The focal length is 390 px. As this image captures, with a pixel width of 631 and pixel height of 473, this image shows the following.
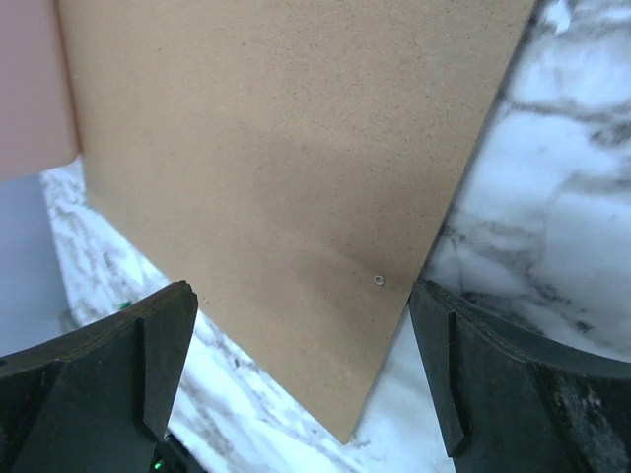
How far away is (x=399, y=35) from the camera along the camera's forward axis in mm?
124

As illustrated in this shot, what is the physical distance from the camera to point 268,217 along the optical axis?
0.19 metres

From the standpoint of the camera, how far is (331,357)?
19.4cm

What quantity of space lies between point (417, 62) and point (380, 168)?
0.04 metres

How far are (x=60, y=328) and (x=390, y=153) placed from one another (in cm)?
62.9

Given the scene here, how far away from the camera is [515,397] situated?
7.2 cm

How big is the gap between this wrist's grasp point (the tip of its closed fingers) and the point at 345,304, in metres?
0.03

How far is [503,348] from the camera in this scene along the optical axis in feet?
0.26

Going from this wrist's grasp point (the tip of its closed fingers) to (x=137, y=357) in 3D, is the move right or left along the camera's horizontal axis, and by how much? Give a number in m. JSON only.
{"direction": "left", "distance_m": 0.041}

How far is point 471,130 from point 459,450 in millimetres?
91

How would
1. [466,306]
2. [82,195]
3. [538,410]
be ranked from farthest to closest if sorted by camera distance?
[82,195]
[466,306]
[538,410]

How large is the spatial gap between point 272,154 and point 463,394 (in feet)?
0.41

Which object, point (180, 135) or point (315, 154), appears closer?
point (315, 154)

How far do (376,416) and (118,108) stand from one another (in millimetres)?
250

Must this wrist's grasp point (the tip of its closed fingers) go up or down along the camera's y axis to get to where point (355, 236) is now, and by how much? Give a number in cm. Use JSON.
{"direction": "up", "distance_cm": 2.1}

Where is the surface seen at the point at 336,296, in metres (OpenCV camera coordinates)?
(0.008, 0.026, 0.178)

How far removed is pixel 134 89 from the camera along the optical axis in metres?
0.24

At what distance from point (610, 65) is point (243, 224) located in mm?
163

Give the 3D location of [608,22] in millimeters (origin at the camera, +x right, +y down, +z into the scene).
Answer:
(70, -52, 92)

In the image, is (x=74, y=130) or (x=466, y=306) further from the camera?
(x=74, y=130)

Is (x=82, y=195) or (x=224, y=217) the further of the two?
(x=82, y=195)

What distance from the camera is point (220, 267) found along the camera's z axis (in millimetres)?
236

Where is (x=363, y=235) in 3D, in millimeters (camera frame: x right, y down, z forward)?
(18, -1, 157)

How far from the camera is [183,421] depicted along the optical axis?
0.37 meters

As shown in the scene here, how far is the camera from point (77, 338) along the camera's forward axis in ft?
0.29

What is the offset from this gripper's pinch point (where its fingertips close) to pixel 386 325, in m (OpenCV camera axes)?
(0.035, 0.017, 0.015)

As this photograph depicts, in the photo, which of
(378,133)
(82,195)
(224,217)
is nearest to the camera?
(378,133)
